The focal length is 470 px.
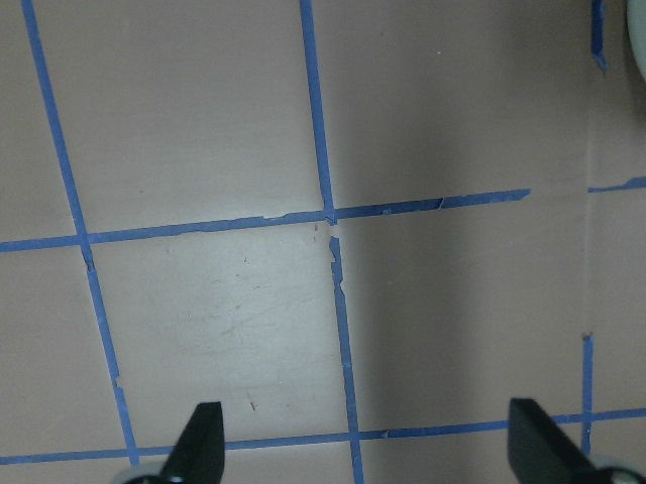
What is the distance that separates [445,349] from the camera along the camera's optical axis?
46.6 cm

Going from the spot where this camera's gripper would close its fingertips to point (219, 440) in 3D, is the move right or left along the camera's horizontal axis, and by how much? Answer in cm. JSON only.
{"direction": "left", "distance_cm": 4.4}

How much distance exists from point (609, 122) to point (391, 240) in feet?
0.711

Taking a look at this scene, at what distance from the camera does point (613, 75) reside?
401 millimetres

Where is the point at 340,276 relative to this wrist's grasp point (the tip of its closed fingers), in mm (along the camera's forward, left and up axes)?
(291, -2, 26)

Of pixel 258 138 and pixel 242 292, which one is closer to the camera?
pixel 258 138

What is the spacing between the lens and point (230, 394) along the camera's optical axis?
0.484m

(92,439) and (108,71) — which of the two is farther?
(92,439)

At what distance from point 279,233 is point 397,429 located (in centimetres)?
24.0

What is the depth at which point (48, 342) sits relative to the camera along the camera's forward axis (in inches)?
18.69

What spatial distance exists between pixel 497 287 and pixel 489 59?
20.7 cm

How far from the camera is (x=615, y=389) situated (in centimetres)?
47.2

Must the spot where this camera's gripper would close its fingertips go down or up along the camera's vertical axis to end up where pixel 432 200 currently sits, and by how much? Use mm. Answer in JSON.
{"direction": "up", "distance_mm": 98}

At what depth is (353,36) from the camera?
39.9 cm

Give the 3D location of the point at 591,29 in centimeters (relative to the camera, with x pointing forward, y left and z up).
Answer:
(39.3, -22.5, 18.1)

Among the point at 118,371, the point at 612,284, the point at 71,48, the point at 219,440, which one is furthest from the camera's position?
the point at 118,371

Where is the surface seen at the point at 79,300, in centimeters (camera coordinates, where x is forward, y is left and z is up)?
(46.3, 24.4, -5.7)

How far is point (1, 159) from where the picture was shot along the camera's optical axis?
0.431 m

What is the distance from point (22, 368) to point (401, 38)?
0.492 m

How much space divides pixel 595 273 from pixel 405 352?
195 mm

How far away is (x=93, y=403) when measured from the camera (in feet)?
1.609

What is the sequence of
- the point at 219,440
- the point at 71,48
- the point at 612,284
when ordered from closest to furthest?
the point at 219,440 → the point at 71,48 → the point at 612,284

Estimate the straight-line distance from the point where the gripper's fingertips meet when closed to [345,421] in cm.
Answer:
35.3

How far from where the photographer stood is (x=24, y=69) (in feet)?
1.349

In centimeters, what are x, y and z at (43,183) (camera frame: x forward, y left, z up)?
(43.6, 26.3, 5.7)

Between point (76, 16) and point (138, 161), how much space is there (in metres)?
0.131

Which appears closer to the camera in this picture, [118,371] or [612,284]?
[612,284]
